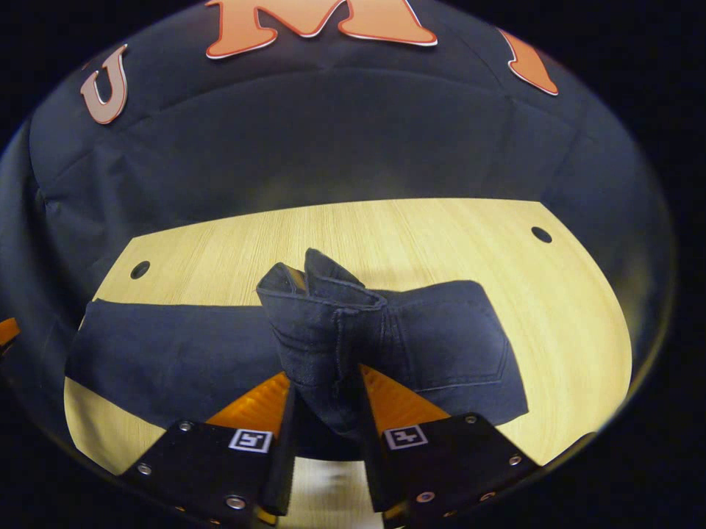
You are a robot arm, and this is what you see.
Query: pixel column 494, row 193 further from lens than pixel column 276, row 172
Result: yes
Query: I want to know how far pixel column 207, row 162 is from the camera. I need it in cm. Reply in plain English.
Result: Estimated at 30.3 cm.
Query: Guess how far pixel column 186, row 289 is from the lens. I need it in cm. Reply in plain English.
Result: About 26.5 cm from the camera.
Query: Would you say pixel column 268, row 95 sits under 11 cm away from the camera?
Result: no
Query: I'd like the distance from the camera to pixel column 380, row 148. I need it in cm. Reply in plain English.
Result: Depth: 35.2 cm.
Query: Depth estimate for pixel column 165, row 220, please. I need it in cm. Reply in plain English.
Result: 36.6 cm.
